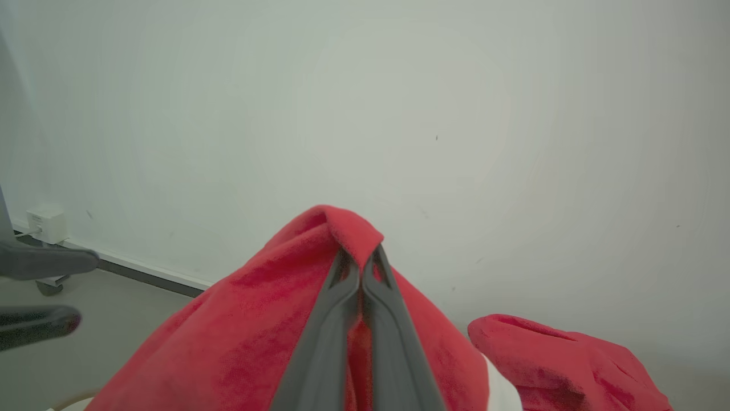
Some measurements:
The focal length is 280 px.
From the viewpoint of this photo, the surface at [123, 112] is 0.64 m away.
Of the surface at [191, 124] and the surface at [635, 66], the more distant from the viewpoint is the surface at [191, 124].
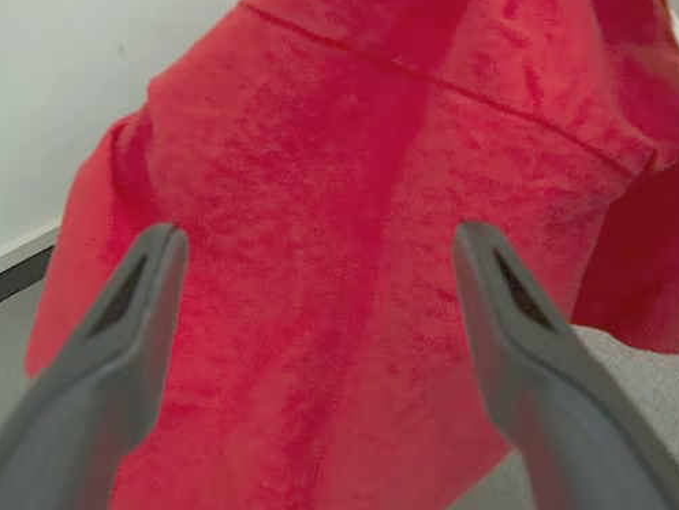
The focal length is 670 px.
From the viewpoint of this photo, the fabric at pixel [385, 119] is 0.16 m away.
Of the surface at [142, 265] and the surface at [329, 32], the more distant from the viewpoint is the surface at [329, 32].
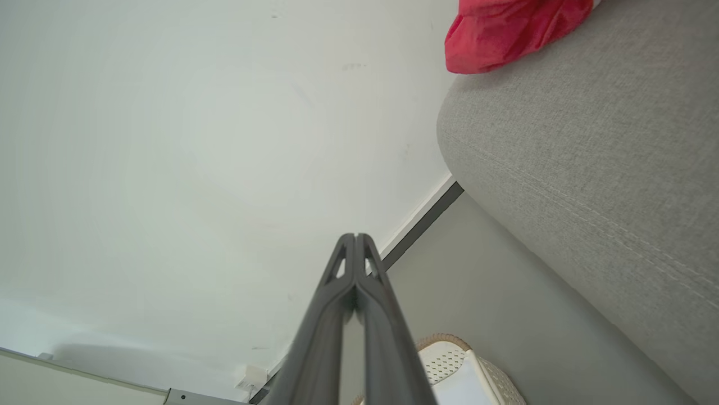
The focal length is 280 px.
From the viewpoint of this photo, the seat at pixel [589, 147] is 0.18 m away.
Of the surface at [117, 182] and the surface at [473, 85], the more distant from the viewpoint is the surface at [117, 182].
